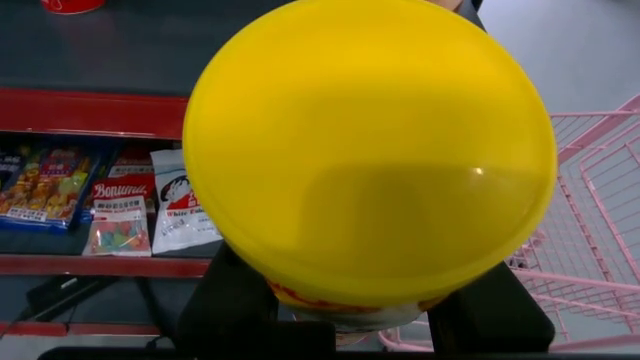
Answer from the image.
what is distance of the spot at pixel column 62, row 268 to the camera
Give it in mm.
approximately 652mm
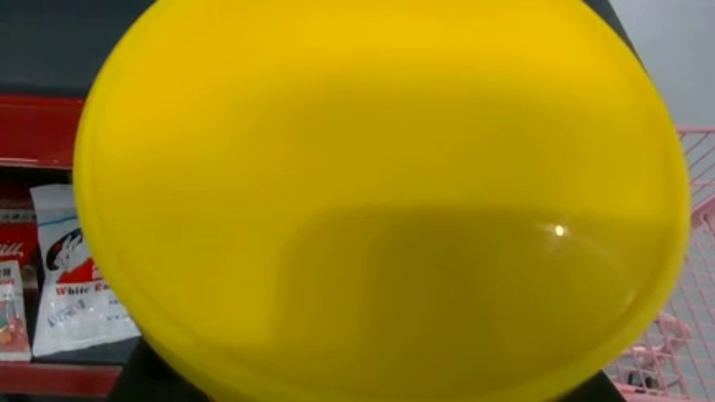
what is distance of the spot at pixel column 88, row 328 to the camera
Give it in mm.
approximately 606mm
